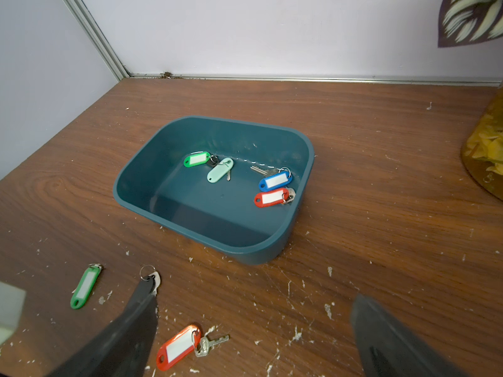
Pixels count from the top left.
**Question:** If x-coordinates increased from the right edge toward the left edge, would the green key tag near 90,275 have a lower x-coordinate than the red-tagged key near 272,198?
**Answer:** no

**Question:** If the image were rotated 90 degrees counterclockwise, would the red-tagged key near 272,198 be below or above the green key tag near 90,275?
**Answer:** above

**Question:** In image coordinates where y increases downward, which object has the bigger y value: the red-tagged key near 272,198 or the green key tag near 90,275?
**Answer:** the green key tag

